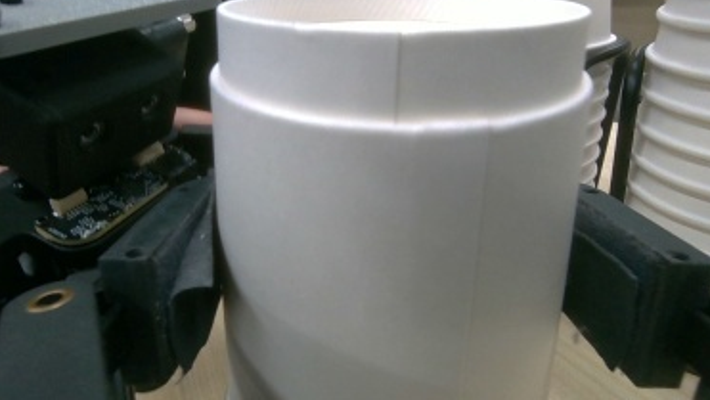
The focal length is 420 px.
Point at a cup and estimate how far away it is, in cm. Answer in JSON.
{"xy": [387, 207], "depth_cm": 5.1}
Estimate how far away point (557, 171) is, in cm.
5.8
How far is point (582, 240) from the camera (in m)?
0.077
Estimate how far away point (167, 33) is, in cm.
11.3
